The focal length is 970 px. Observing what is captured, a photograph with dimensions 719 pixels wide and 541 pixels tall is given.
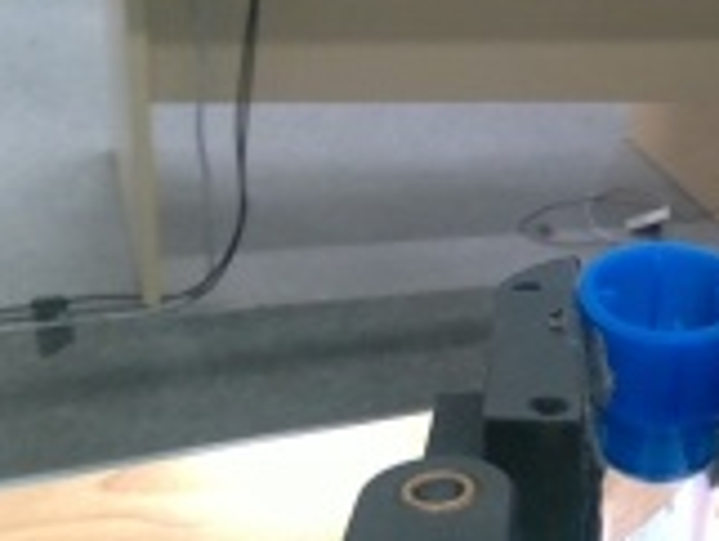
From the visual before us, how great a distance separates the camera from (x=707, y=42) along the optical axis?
1.61 m

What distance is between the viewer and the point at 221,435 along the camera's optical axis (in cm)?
135.8

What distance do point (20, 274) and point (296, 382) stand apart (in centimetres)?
51.8

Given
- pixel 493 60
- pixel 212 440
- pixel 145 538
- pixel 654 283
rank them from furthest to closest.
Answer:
1. pixel 493 60
2. pixel 212 440
3. pixel 145 538
4. pixel 654 283

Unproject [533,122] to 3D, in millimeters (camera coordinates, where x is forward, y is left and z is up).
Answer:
(2358, -428, 360)

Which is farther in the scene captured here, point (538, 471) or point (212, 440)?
point (212, 440)

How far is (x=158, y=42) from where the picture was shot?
1392 mm

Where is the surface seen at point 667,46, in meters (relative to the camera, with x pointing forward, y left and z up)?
(1.598, -0.520, 0.380)

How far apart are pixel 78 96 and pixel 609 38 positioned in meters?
1.24

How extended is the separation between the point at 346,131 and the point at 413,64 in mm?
725

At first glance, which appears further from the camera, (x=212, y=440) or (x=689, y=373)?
(x=212, y=440)

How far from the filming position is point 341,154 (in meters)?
2.13

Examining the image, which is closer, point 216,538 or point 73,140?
point 216,538

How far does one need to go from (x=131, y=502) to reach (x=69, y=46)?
7.737 ft

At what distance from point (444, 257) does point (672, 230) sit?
50.0cm

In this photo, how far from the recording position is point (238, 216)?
162.9 cm

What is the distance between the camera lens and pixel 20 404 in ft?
4.60

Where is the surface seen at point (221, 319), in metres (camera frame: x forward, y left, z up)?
(1.588, 0.207, -0.079)

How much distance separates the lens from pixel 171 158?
5.468ft

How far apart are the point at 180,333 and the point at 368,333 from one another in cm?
28.2

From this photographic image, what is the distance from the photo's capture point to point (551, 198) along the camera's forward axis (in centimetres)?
201.0

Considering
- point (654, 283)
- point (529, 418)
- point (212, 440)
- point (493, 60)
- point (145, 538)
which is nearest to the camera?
point (529, 418)

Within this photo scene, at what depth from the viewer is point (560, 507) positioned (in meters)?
0.08
